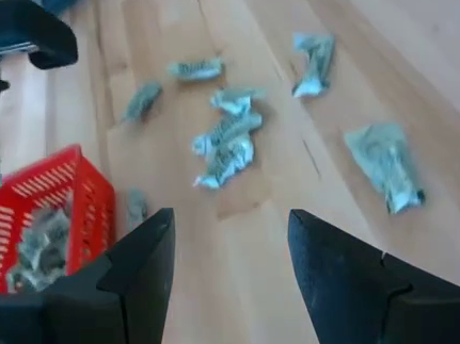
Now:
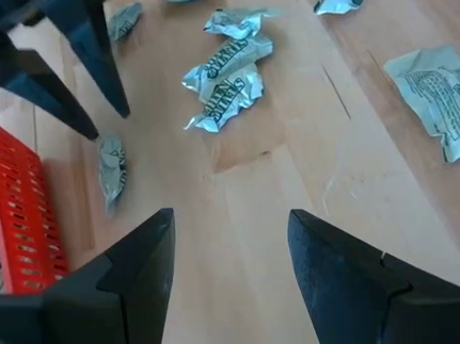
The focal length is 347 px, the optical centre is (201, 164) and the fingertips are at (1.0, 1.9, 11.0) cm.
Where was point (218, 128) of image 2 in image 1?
[219, 185]
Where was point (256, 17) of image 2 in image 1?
[247, 97]
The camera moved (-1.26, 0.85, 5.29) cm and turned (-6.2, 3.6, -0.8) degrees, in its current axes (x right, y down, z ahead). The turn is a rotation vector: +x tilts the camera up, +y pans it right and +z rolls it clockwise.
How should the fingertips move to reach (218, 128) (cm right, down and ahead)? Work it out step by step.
In image 1: (219, 185)
Lens distortion: small
Corrected for the turn = (219, 185) rotated by (6.2, -3.6, 0.8) degrees = (197, 147)
Shift in x = 197 − 218 = -21 px
Pixels from centre = 197 − 201 = -4 px
Depth = (focal length × move right − pixels from centre × move ahead) ÷ shift = (347 × (-1.26) − (-4) × 5.29) ÷ (-21) = (-437.22 − (-21.16)) ÷ (-21) = -416.06 ÷ (-21) = 19.8 cm
Right of the camera = (x − centre x) × depth ÷ focal length = (218 − 201) × 19.8 ÷ 347 = 1.0 cm
Down from the camera = (y − centre y) × depth ÷ focal length = (128 − 164) × 19.8 ÷ 347 = -2.1 cm
Offset = (right, down, depth) − fingertips = (1.0, -2.1, 19.8) − (1.0, 1.9, 11.0) = (0.0, -4.0, 8.8) cm
Would closing now pinch that exact spot? no
